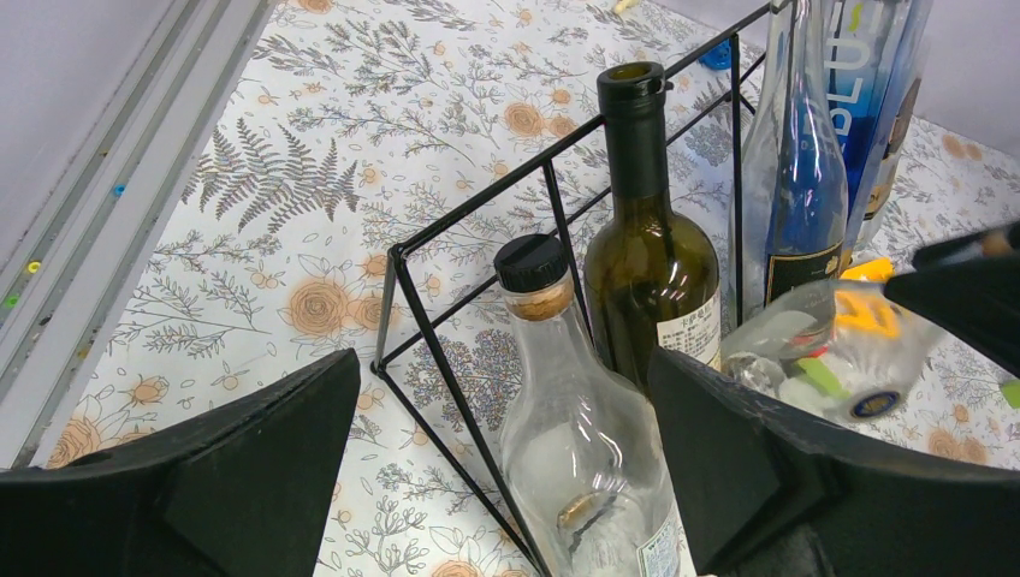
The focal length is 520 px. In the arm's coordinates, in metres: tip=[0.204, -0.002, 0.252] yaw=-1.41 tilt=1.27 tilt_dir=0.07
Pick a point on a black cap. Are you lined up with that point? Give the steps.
Black cap: at (529, 261)
Where the gripper would land if lowered vertically: (408, 442)
Offset right in the picture ≈ 0.018 m
Offset up in the picture ≈ 0.047 m
Picture right, in the arm's axes = (cos(yaw), sin(yaw)) = (cos(-1.41), sin(-1.41)) = (0.160, -0.987)
Picture up, in the arm's axes = (-sin(yaw), cos(yaw)) = (0.987, 0.160)
Move = offset right × picture right + offset up × picture up = 0.018 × (0.160, -0.987) + 0.047 × (0.987, 0.160) = (0.049, -0.010) m
Target = tip + move = (0.204, -0.002) + (0.049, -0.010) = (0.253, -0.012) m
Length of the move = √(0.049² + (-0.010)²) = 0.050 m
Lined up (within 0.02 m)? 0.050 ≥ 0.02, so no
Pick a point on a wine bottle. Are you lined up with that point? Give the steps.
Wine bottle: at (792, 168)
Where the gripper would land if lowered vertically: (408, 442)
Offset right in the picture ≈ 0.231 m
Offset up in the picture ≈ 0.176 m
Picture right, in the arm's axes = (cos(yaw), sin(yaw)) = (cos(-1.41), sin(-1.41)) = (0.160, -0.987)
Picture up, in the arm's axes = (-sin(yaw), cos(yaw)) = (0.987, 0.160)
Move = offset right × picture right + offset up × picture up = 0.231 × (0.160, -0.987) + 0.176 × (0.987, 0.160) = (0.211, -0.200) m
Target = tip + move = (0.204, -0.002) + (0.211, -0.200) = (0.415, -0.202) m
Length of the move = √(0.211² + (-0.200)²) = 0.291 m
Lined up (within 0.02 m)? 0.291 ≥ 0.02, so no
